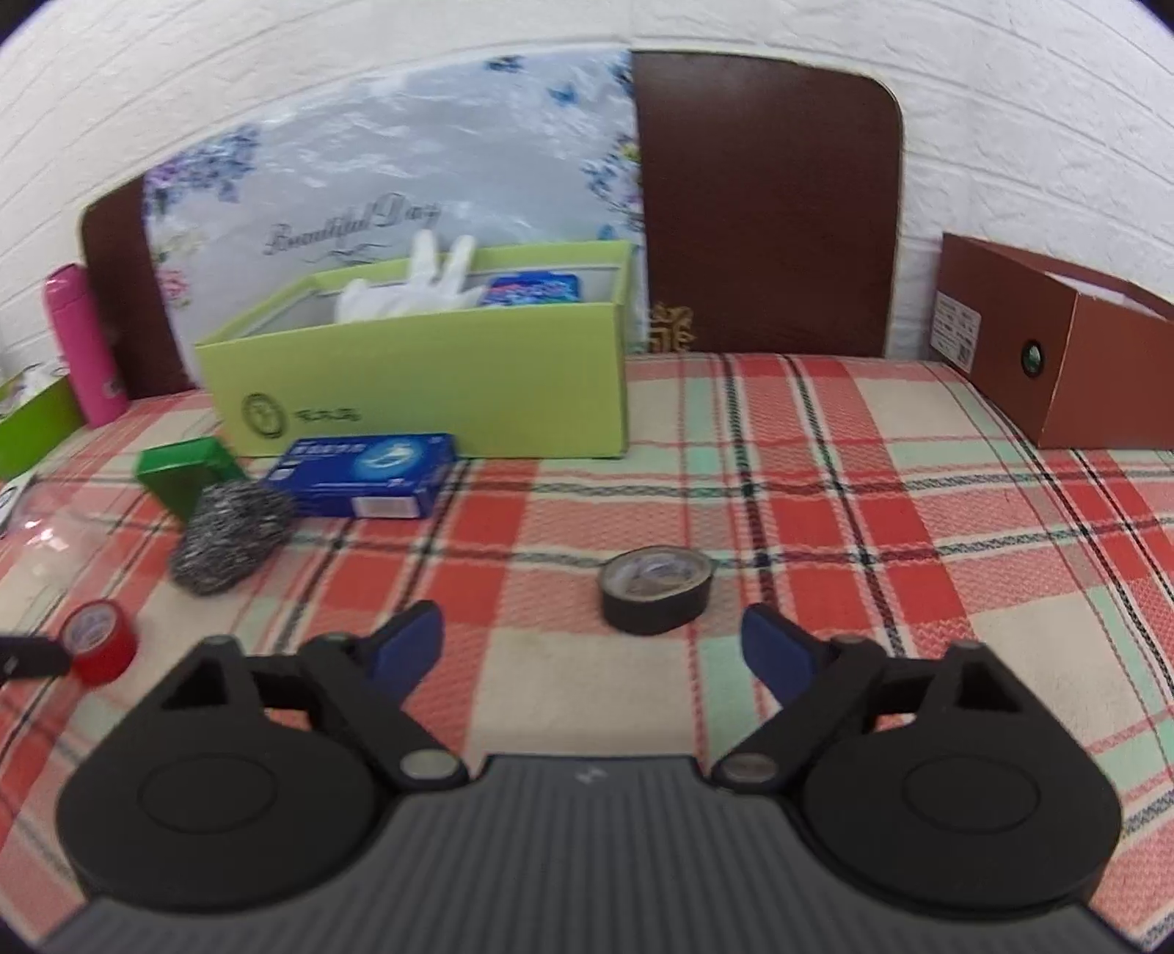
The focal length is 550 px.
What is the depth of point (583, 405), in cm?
28.1
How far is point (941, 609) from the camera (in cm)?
19.5
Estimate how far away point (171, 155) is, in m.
0.354
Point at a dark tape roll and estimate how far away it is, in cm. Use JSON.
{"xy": [654, 591], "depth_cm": 20.0}
